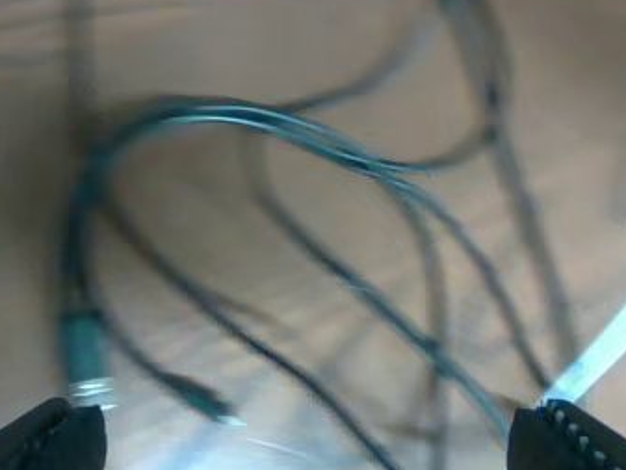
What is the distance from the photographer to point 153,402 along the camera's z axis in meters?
0.266

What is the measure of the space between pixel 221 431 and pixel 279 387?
3.3 centimetres

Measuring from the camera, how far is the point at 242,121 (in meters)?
0.307

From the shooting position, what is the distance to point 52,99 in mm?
283

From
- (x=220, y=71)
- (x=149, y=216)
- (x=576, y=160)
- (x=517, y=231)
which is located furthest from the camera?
(x=576, y=160)

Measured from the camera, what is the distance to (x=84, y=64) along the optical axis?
0.956 feet

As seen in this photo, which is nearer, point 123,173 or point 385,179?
point 123,173

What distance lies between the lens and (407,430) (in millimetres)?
295

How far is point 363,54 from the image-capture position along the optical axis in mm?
337

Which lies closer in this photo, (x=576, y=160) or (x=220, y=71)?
(x=220, y=71)

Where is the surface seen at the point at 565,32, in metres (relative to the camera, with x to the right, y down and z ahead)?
(0.162, -0.130, 0.383)

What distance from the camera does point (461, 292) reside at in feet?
1.051

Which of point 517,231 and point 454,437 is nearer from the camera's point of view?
point 454,437

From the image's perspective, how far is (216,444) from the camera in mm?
269

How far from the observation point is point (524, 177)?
1.142ft

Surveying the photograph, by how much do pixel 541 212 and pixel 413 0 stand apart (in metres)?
0.145

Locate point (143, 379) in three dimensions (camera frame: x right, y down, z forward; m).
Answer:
(-0.075, 0.064, 0.267)

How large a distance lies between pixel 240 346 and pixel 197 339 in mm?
20

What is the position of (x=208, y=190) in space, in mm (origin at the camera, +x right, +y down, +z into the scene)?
(-51, -22, 294)

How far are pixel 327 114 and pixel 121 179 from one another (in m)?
0.112

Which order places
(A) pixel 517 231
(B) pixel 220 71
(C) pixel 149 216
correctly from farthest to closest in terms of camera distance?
(A) pixel 517 231, (B) pixel 220 71, (C) pixel 149 216

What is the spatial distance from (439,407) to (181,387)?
12.7 centimetres

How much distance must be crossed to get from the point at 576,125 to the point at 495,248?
0.339ft
